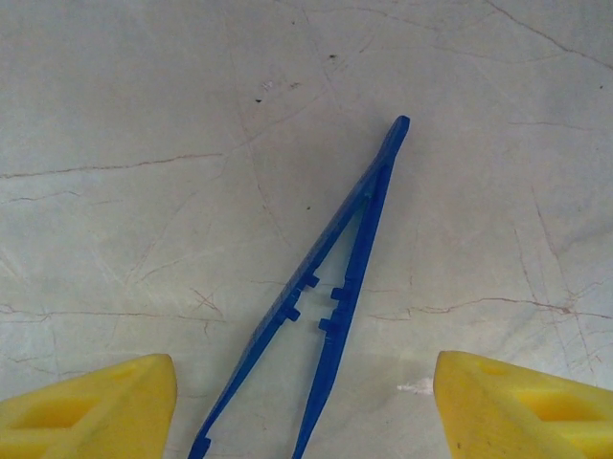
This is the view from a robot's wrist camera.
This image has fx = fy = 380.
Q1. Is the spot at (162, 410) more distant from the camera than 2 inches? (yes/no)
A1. yes

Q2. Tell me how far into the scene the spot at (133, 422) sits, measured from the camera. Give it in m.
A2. 0.072 metres

